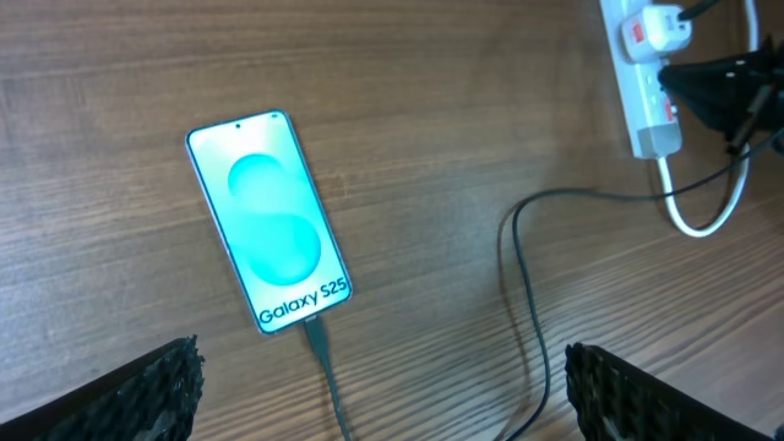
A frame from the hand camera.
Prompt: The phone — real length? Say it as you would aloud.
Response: fourteen centimetres

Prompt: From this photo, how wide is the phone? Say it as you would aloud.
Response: seven centimetres

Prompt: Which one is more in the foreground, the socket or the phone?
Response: the phone

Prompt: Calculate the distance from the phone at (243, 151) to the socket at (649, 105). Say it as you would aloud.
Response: forty-one centimetres

